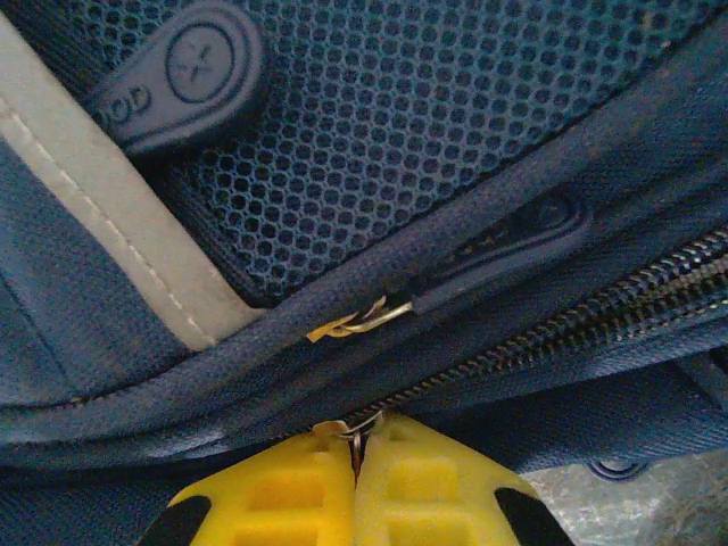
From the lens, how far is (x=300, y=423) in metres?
0.08

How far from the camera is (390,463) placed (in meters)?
0.07

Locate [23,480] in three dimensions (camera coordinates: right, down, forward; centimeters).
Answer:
(-5.8, 3.6, 7.7)

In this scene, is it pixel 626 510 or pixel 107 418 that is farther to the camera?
pixel 626 510

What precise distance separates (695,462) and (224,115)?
116mm

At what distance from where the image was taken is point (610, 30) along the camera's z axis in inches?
2.10

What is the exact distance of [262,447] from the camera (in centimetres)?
8.3

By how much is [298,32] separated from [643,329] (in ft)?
0.22

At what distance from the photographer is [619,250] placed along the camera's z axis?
0.217 ft

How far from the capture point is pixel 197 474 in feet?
0.29

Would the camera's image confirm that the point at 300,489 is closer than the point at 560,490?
Yes

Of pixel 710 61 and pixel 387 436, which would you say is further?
pixel 387 436

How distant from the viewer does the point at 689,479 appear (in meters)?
0.10

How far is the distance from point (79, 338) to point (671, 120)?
8.2 cm

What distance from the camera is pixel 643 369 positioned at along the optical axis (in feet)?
0.29

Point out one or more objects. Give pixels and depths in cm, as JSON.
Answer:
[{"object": "zipper", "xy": [569, 330], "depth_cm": 7.2}]

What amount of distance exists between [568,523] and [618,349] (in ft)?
0.17

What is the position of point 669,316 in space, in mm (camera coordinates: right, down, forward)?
(48, 7, 69)
